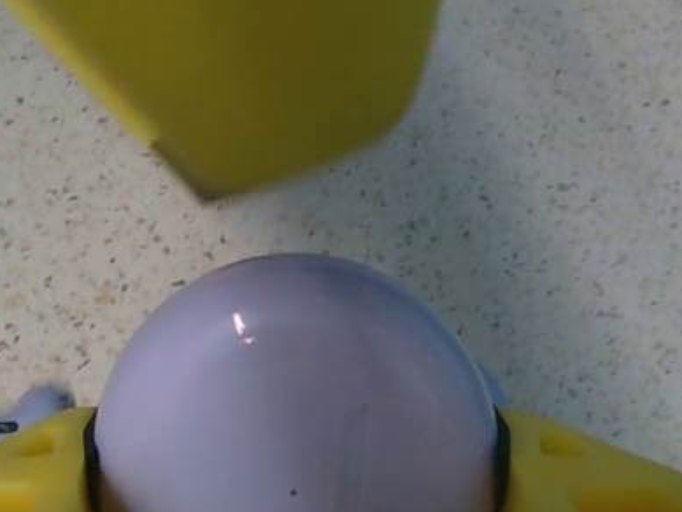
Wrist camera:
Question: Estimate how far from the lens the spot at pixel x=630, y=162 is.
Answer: The distance between the lens and the spot at pixel x=630, y=162 is 12.3 inches.

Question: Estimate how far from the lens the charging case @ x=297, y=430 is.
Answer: The distance between the lens and the charging case @ x=297, y=430 is 2.9 inches.

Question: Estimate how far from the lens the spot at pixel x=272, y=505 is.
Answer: The distance between the lens and the spot at pixel x=272, y=505 is 2.9 inches.

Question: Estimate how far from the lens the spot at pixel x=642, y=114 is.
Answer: The distance between the lens and the spot at pixel x=642, y=114 is 12.8 inches.

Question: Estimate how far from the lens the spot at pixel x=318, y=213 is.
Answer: The distance between the lens and the spot at pixel x=318, y=213 is 10.0 inches.

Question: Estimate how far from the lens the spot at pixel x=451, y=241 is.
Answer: The distance between the lens and the spot at pixel x=451, y=241 is 10.5 inches.

